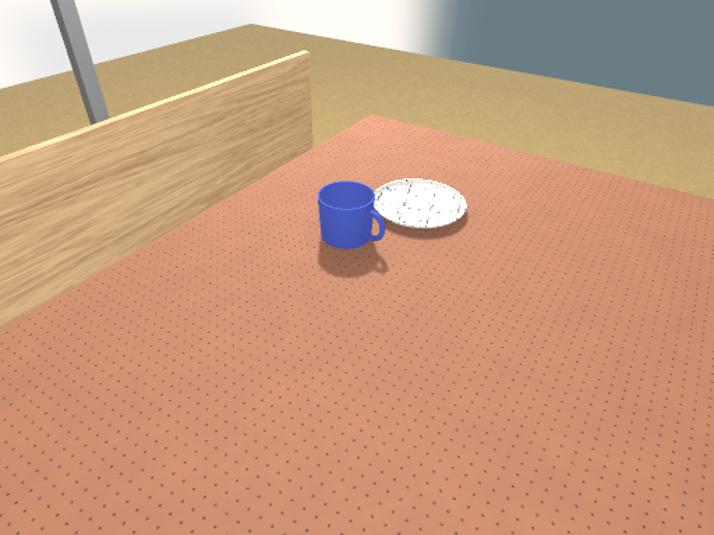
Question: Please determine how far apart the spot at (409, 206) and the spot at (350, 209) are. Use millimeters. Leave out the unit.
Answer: 200

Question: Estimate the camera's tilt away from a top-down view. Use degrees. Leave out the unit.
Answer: 52

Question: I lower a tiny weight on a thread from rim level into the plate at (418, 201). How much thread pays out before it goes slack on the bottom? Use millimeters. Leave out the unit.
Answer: 15

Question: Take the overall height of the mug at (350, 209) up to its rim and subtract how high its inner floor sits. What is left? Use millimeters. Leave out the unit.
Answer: 80

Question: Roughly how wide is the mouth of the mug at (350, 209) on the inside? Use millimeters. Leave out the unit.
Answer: 94

